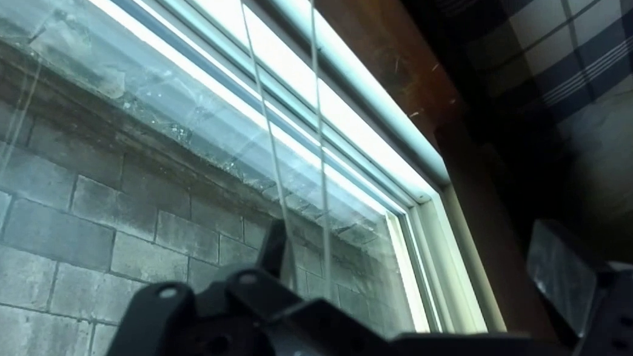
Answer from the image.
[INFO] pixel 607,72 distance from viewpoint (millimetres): 808
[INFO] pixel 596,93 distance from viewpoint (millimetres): 843
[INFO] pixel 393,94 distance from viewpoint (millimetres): 489
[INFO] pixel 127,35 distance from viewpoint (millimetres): 423
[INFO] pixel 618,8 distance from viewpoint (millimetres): 706
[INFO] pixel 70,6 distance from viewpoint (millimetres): 394
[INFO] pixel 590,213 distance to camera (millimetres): 1025
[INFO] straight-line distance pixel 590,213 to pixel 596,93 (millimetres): 323
